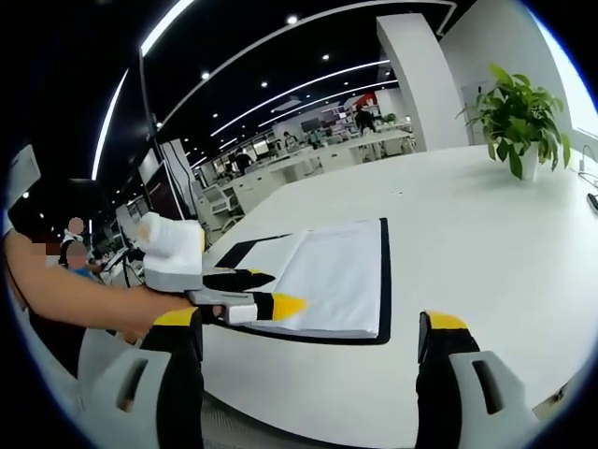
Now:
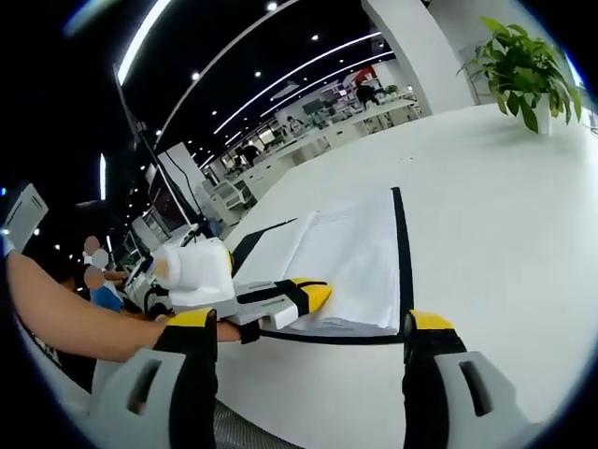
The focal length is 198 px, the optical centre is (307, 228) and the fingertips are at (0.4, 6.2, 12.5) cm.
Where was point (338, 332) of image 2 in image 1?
[325, 334]
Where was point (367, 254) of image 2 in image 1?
[354, 275]
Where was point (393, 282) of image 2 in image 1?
[375, 299]
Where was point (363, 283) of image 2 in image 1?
[349, 298]
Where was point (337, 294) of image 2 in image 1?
[326, 305]
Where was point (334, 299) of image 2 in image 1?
[322, 308]
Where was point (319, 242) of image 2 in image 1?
[310, 260]
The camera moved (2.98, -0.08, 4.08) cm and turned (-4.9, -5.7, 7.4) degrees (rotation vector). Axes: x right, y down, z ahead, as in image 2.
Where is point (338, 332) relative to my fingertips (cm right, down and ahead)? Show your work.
Same point in image 1: (325, 334)
Lens distortion: too large to triangulate
Depth by eye: about 19.3 cm
Right of the camera: about 3.5 cm
Down from the camera: about 11.3 cm
From the fingertips = (right, down, depth) - fingertips = (3.5, 11.3, 19.3) - (0.4, 6.2, 12.5) = (3.1, 5.1, 6.8) cm
Between the fingers? no
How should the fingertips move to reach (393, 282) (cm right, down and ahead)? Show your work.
Same point in image 1: (375, 299)
Lens distortion: too large to triangulate
Depth by eye: about 20.1 cm
Right of the camera: about 9.7 cm
Down from the camera: about 6.1 cm
From the fingertips = (right, down, depth) - fingertips = (9.7, 6.1, 20.1) - (0.4, 6.2, 12.5) = (9.3, -0.1, 7.6) cm
Between the fingers? no
